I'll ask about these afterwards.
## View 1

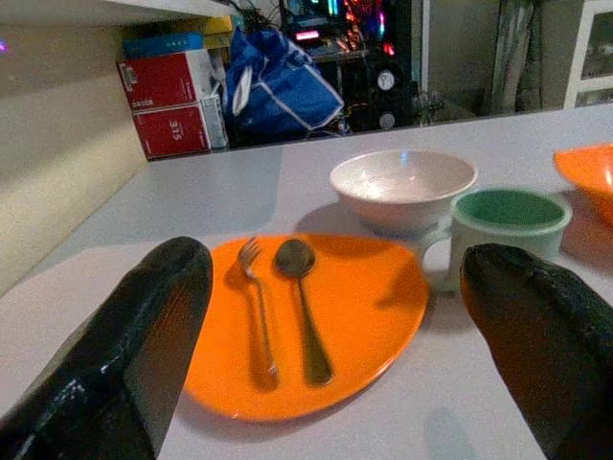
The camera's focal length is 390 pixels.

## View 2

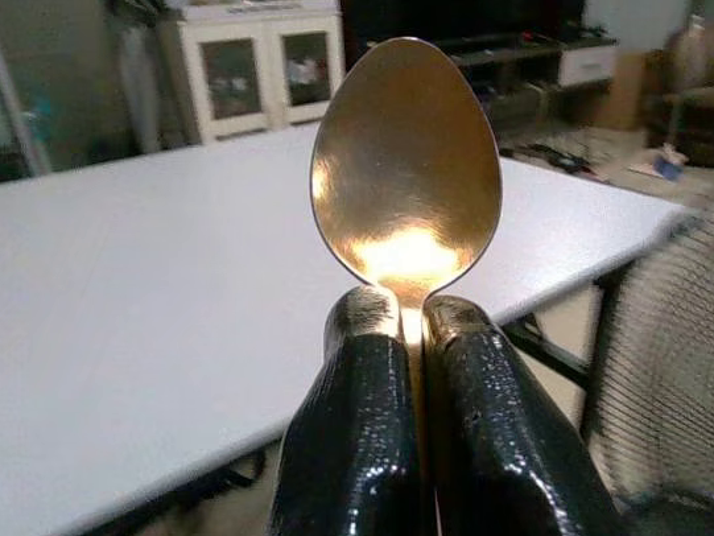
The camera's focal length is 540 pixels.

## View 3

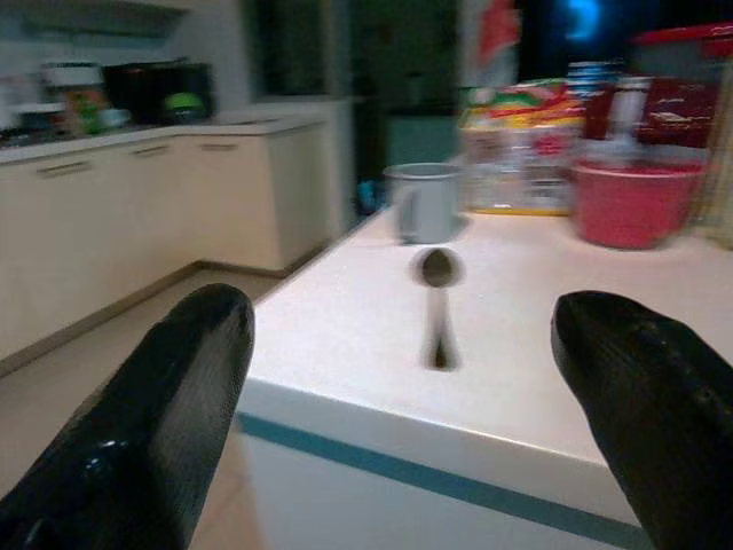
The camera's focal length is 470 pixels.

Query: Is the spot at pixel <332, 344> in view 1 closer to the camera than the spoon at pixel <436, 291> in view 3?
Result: Yes
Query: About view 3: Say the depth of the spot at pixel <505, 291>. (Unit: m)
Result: 0.400
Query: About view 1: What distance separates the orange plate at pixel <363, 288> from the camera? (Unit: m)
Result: 0.320
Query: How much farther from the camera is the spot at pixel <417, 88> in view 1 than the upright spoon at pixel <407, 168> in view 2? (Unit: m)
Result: 0.967
